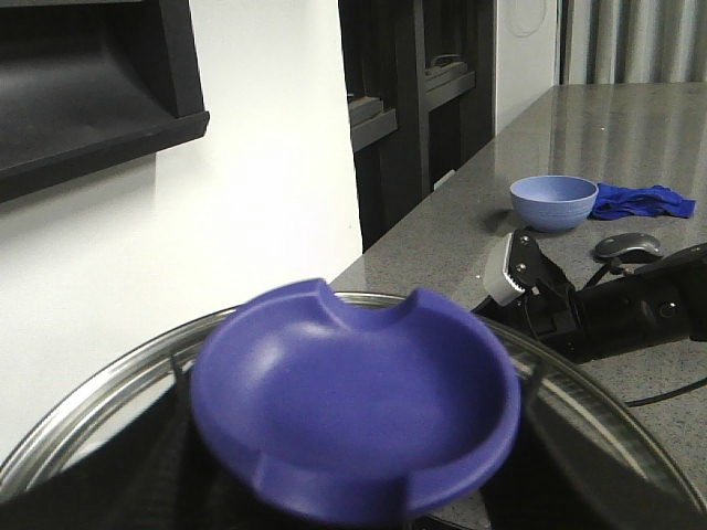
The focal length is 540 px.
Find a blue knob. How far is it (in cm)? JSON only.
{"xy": [354, 403], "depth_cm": 8.9}
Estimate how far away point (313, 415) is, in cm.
8.7
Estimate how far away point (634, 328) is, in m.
0.401
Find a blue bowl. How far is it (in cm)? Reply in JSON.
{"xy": [554, 203], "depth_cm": 90.5}
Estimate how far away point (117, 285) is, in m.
0.517
